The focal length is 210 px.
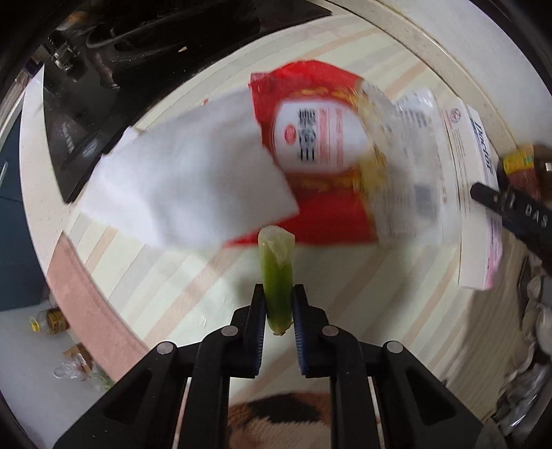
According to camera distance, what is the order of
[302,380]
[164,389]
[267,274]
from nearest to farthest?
1. [164,389]
2. [267,274]
3. [302,380]

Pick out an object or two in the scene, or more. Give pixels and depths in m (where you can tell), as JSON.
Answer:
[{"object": "toothpaste box", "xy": [472, 236]}, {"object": "red sugar bag", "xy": [321, 152], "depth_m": 0.112}, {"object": "green vegetable stalk", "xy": [276, 273], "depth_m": 0.097}, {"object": "white tissue", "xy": [186, 187], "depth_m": 0.112}, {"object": "black cooktop", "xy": [114, 69]}]

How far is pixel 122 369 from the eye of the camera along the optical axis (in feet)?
0.354

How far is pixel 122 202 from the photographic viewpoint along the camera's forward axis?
4.55 inches

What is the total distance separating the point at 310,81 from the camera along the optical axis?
11.0 centimetres

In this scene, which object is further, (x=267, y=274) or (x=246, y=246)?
(x=246, y=246)

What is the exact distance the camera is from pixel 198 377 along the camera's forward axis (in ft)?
0.162

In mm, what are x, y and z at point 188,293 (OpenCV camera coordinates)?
(-53, 36, 117)

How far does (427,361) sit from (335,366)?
15.2 centimetres

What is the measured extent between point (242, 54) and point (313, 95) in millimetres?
86

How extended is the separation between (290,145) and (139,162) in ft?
0.319

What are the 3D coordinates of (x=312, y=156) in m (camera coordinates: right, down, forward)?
(0.020, -0.044, 0.114)

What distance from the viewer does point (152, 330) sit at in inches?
4.47

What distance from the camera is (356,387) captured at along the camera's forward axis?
1.79 inches

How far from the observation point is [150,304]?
11.5 centimetres

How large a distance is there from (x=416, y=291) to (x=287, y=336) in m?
0.100

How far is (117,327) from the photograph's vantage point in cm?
11.1

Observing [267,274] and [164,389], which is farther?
[267,274]
